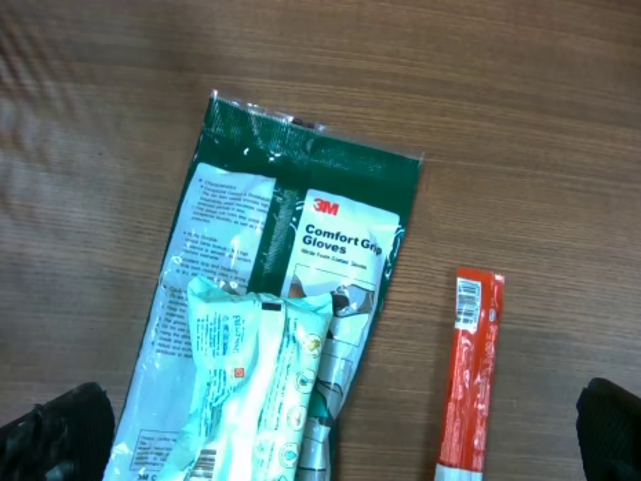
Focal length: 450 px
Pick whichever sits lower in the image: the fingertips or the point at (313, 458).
The point at (313, 458) is lower in the image.
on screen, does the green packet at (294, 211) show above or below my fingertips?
The green packet at (294, 211) appears above the fingertips in the photo.
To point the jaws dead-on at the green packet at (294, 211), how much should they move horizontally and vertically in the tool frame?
Move 3.1 centimetres left and 2.7 centimetres down.
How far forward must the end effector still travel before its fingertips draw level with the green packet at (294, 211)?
18.3 centimetres along the approach axis.
